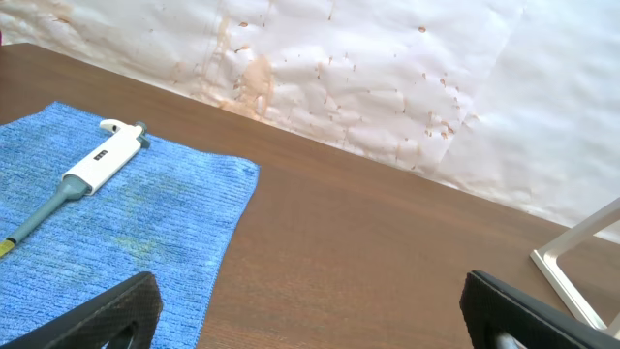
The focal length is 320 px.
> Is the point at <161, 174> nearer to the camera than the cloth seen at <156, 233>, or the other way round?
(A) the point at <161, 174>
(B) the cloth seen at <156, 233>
(B) the cloth seen at <156, 233>
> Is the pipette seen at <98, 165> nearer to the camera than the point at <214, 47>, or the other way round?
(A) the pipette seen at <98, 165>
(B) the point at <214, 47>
(A) the pipette seen at <98, 165>
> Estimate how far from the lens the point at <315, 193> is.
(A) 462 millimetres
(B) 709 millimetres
(A) 462 millimetres
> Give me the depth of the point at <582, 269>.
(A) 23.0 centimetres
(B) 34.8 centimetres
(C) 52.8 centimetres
(C) 52.8 centimetres
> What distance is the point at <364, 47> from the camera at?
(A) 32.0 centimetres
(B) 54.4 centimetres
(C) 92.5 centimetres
(B) 54.4 centimetres
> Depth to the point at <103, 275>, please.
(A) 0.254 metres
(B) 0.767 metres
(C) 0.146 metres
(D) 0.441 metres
(A) 0.254 metres
